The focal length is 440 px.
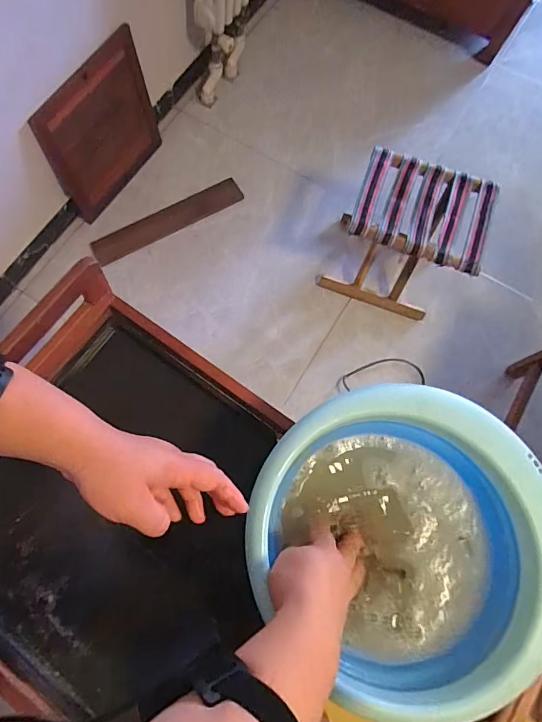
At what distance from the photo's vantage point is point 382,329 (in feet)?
4.228

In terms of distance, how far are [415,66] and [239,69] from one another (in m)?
0.580

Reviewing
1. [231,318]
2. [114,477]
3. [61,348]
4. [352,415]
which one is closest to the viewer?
[114,477]

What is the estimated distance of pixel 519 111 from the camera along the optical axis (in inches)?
61.25

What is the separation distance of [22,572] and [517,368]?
1.274m

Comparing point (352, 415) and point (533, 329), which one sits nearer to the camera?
point (352, 415)

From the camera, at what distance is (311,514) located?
457mm

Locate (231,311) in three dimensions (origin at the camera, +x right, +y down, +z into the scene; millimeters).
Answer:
(-120, -144, 1273)

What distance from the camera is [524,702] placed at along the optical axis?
479 millimetres

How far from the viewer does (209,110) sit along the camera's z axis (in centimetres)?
144.3

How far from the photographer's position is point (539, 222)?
1441 mm

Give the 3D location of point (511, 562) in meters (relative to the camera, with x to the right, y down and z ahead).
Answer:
(0.220, 0.188, 0.451)

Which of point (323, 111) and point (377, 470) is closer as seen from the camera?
point (377, 470)

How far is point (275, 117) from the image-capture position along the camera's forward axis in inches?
59.14

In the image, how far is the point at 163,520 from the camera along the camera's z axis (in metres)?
0.316

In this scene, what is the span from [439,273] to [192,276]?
2.399 feet

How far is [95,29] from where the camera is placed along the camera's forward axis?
1090 mm

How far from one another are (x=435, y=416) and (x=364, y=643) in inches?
8.88

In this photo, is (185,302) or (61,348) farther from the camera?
(185,302)

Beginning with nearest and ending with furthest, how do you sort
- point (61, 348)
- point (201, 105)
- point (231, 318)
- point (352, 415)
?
point (352, 415)
point (61, 348)
point (231, 318)
point (201, 105)

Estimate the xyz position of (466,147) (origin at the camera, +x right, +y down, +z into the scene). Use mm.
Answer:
(609, -685, 1495)

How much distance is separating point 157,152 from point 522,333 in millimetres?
1171

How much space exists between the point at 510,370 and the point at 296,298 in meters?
0.616
